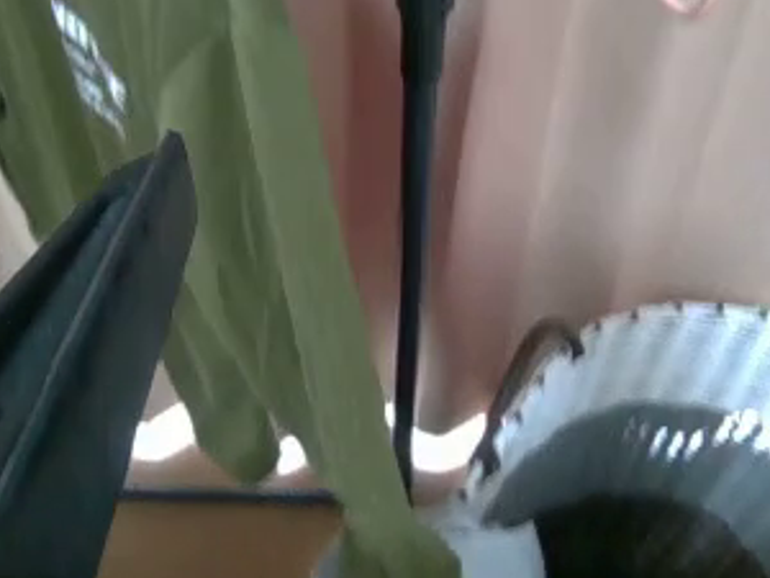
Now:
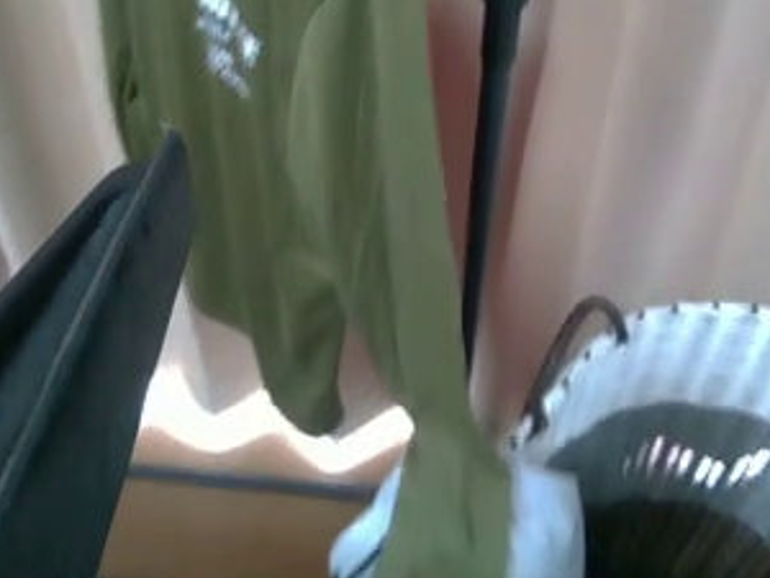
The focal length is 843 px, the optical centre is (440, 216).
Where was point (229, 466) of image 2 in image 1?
[165, 478]
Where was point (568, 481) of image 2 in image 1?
[526, 533]
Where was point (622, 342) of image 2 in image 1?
[578, 358]
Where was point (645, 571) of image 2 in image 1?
[608, 562]
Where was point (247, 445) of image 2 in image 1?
[180, 456]
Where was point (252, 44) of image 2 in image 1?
[117, 84]
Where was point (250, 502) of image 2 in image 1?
[189, 516]
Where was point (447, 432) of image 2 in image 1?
[383, 537]
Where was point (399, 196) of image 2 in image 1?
[302, 300]
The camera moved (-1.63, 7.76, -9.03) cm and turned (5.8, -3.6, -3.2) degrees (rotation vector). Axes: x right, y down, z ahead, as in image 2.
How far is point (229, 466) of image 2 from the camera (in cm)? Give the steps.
In image 1: (165, 478)
Lens distortion: small
With the camera's turn undone = (165, 478) rotated by (-5.8, 3.6, 3.2) degrees = (197, 554)
Disparity in y = 554 - 466 = 88 px
Pixels from centre = 554 - 216 = 338 px
Depth = (focal length * move down - pixels from centre * move ahead) / disparity = (843 * 7.76 - 338 * (-9.03)) / 88 = (6541.68 - (-3052.14)) / 88 = 9593.82 / 88 = 109.0 cm
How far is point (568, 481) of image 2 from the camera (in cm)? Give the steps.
In image 1: (526, 533)
Lens distortion: small
With the camera's turn undone = (526, 533) rotated by (-5.8, 3.6, 3.2) degrees = (564, 644)
Disparity in y = 644 - 481 = 163 px
Pixels from centre = 644 - 216 = 428 px
Depth = (focal length * move down - pixels from centre * move ahead) / disparity = (843 * 7.76 - 428 * (-9.03)) / 163 = (6541.68 - (-3864.84)) / 163 = 10406.52 / 163 = 63.8 cm
